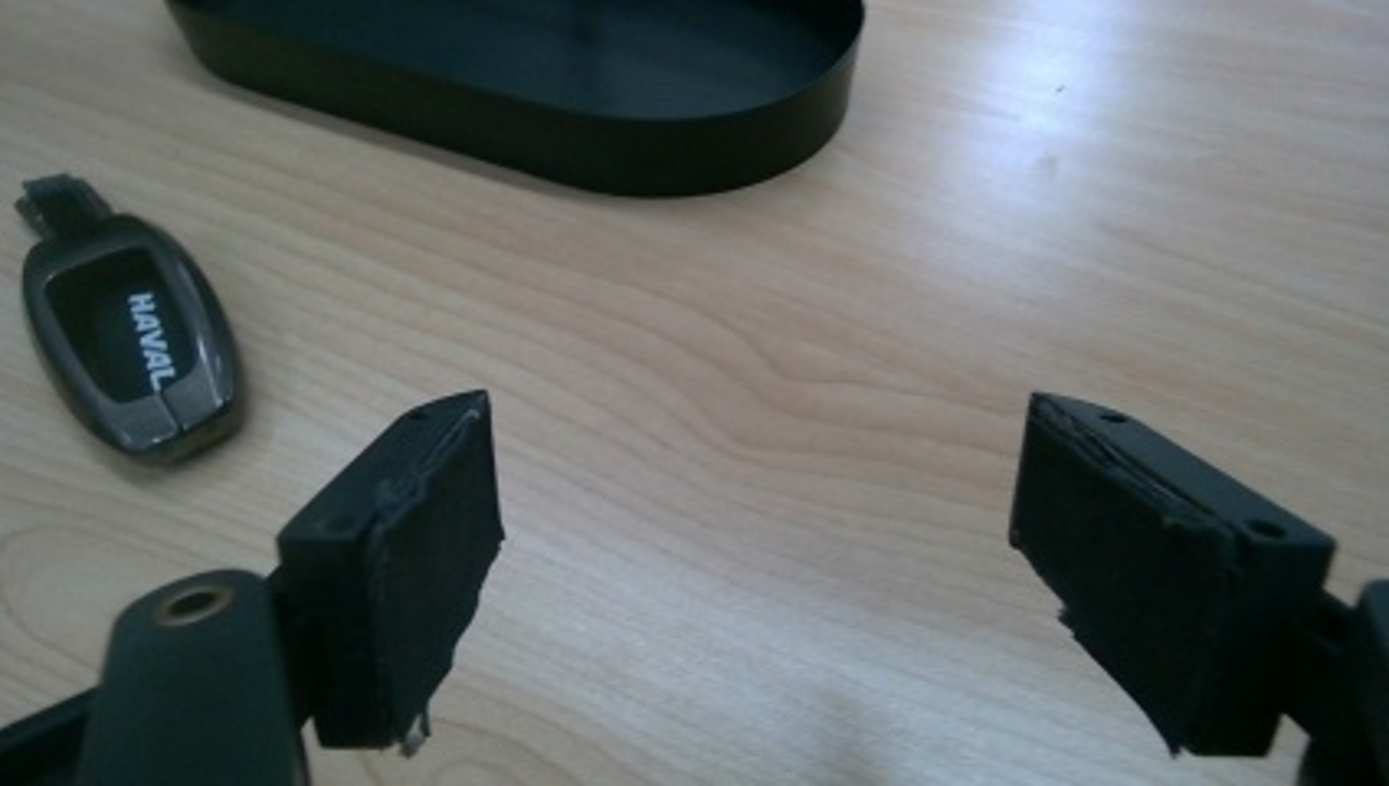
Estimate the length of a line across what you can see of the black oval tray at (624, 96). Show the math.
Actual size ~ 20.8 cm
Edges: (289, 98), (846, 98)
Size in the image = 846 - 289 = 557 px
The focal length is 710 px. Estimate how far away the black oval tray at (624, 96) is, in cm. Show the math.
Distance = focal length * actual size / size in the image = 710 * 20.8 / 557 = 26.5 cm
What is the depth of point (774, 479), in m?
0.176
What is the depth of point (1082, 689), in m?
0.147
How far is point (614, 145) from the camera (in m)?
0.225
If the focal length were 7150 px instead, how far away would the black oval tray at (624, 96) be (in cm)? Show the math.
Distance = focal length * actual size / size in the image = 7150 * 20.8 / 557 = 267.0 cm
